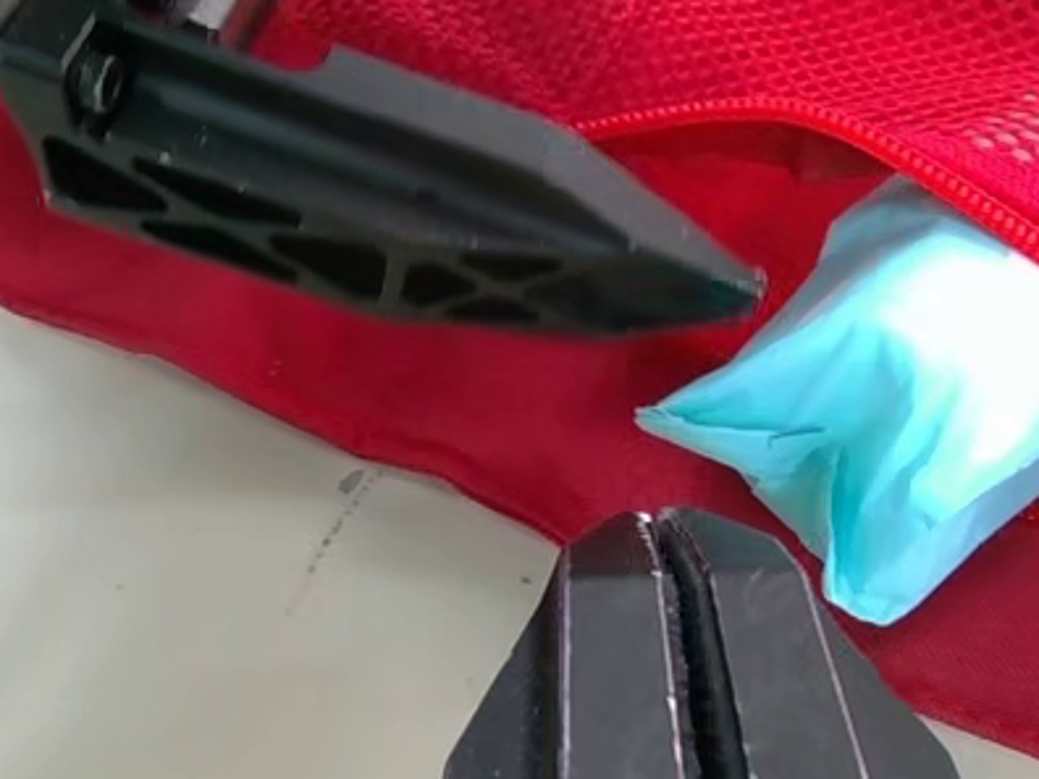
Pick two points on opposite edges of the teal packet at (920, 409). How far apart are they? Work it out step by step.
Physical size ≈ 3.7 cm
Edges: (803, 287), (1019, 512)
Size in the image = √((1019 - 803)² + (512 - 287)²) = 312 px
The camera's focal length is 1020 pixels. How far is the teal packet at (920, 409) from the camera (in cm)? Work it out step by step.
Depth = focal length · physical size / size in the image = 1020 · 3.7 / 312 = 12.1 cm
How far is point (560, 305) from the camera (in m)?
0.121
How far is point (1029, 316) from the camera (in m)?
0.119
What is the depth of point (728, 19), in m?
0.163
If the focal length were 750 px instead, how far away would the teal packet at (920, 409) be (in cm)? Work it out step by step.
Depth = focal length · physical size / size in the image = 750 · 3.7 / 312 = 8.9 cm
